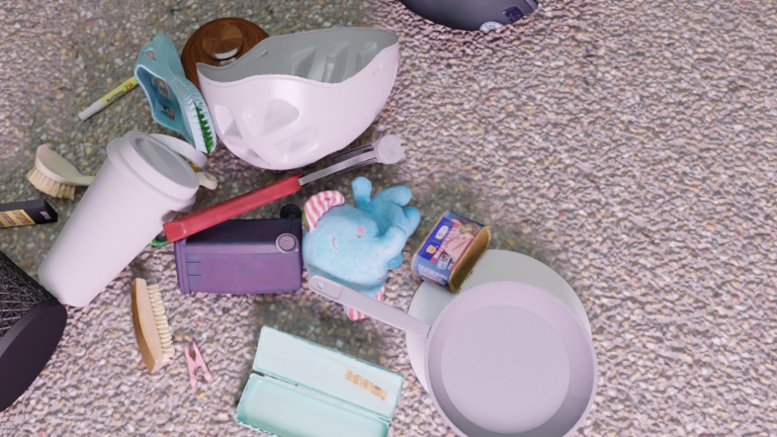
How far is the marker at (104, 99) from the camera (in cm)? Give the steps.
Edge pixels: (79, 119), (136, 79)
Physical size parallel to the image plane: about 10.4 cm
Size in the image = sqrt((136 - 79)^2 + (119 - 79)^2) = 70 px
Focal length: about 910 px
Distance from the camera = focal length * physical size / size in the image = 910 * 10.4 / 70 = 135.2 cm
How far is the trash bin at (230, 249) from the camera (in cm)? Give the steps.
Edge pixels: (173, 249), (300, 249)
Physical size parallel to the image plane: about 16.3 cm
Size in the image = 300 - 173 = 127 px
Distance from the camera = focal length * physical size / size in the image = 910 * 16.3 / 127 = 116.8 cm
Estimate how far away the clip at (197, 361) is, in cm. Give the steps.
Edge pixels: (190, 341), (208, 383)
Physical size parallel to the image plane: about 5.8 cm
Size in the image = sqrt((208 - 190)^2 + (383 - 341)^2) = 46 px
Distance from the camera = focal length * physical size / size in the image = 910 * 5.8 / 46 = 114.7 cm
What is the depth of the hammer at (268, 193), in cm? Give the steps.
Edge pixels: (161, 231), (403, 145)
Physical size parallel to the image plane: about 32.8 cm
Size in the image = sqrt((403 - 161)^2 + (231 - 145)^2) = 257 px
Distance from the camera = focal length * physical size / size in the image = 910 * 32.8 / 257 = 116.1 cm
